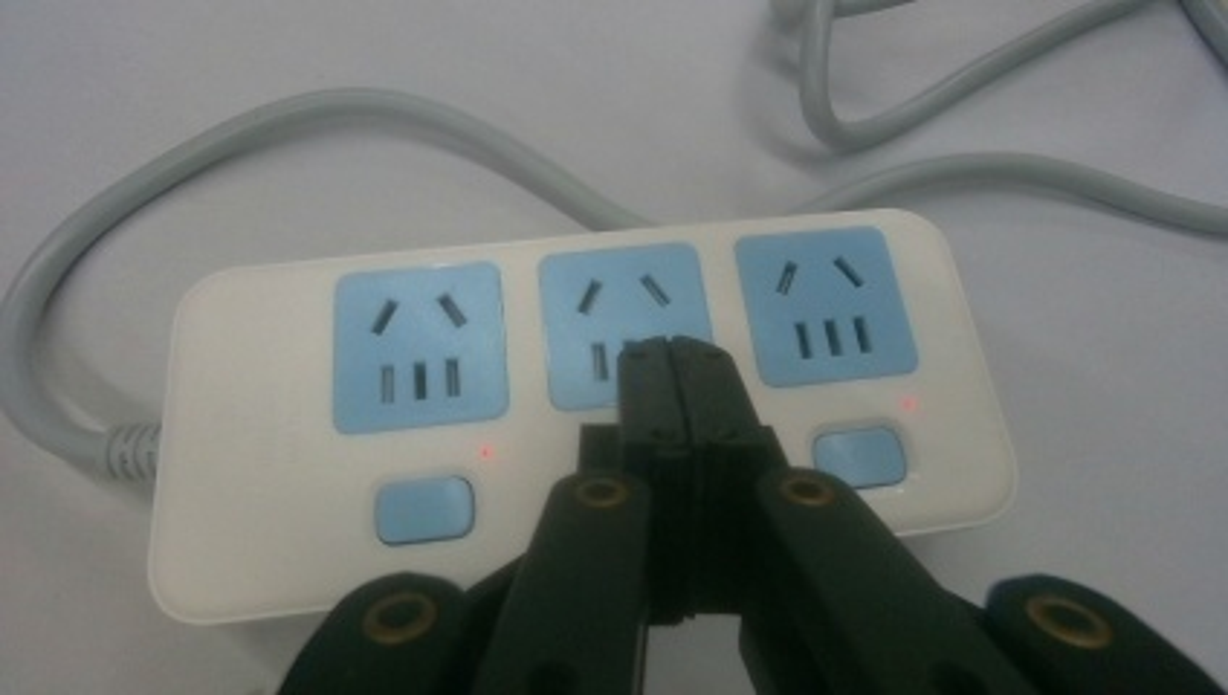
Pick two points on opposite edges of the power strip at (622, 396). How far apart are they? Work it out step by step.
Real size ≈ 16.4 cm
Opposite edges: (164, 454), (980, 352)
Size in pixels = sqrt((980 - 164)^2 + (454 - 352)^2) = 822 px
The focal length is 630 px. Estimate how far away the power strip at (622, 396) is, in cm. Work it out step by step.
Distance from the camera = focal length * real size / size in pixels = 630 * 16.4 / 822 = 12.6 cm
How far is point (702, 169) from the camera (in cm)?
17.8
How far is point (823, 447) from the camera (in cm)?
12.3
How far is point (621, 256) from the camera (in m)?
0.14
